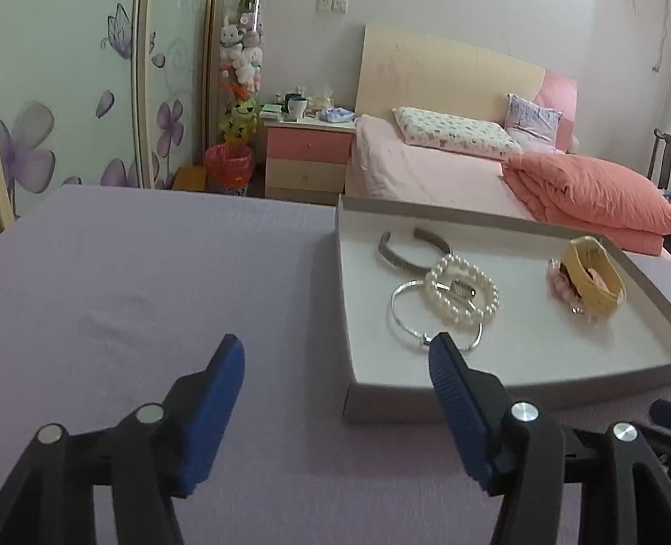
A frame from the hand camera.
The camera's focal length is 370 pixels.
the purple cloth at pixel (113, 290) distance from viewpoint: 0.236 m.
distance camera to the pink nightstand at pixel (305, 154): 1.845 m.
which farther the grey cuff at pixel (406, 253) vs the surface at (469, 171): The surface at (469, 171).
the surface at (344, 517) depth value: 0.140 m.
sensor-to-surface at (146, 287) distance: 0.246 m.
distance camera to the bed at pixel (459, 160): 1.595 m.
